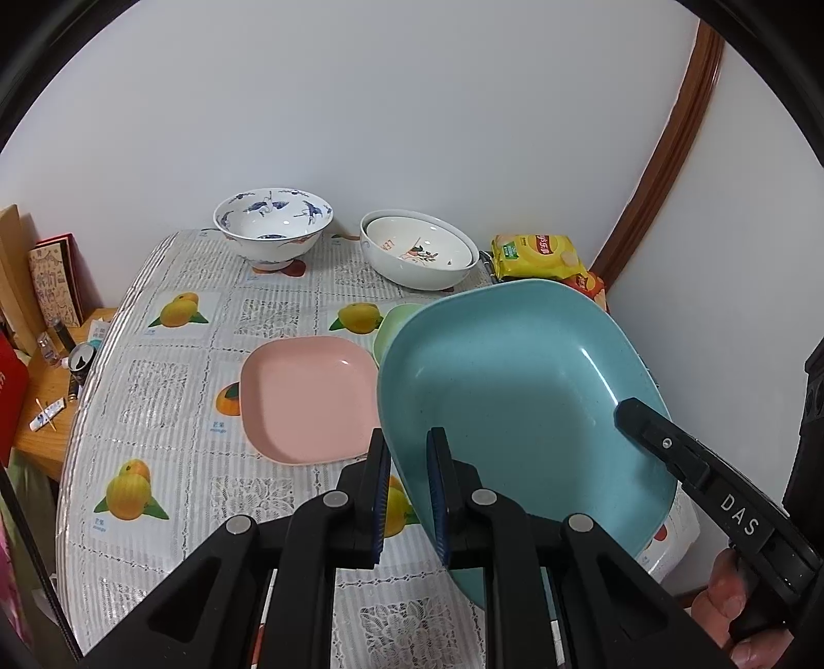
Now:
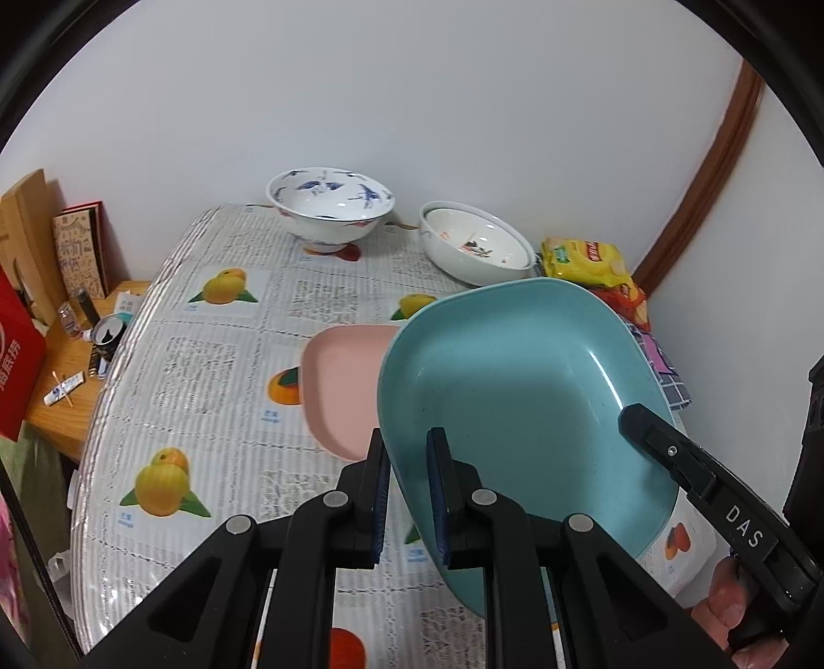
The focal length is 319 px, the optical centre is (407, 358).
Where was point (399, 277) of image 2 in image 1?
[341, 288]
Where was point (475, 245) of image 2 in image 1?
[421, 249]
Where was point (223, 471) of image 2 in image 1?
[178, 477]
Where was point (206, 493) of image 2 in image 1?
[165, 498]
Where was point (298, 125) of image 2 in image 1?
[243, 149]
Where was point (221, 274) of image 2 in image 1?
[176, 298]
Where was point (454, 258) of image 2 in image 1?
[394, 265]
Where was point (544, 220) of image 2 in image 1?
[493, 218]
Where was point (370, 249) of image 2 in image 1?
[315, 263]
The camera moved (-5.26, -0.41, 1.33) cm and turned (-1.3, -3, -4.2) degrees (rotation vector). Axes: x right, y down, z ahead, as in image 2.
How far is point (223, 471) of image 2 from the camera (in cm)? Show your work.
In image 1: (178, 477)
Lens distortion: too large to triangulate
Depth by eye ≈ 22.0 cm
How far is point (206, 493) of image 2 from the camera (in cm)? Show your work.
In image 1: (165, 498)
Lens distortion: too large to triangulate
Depth by eye ≈ 20.3 cm
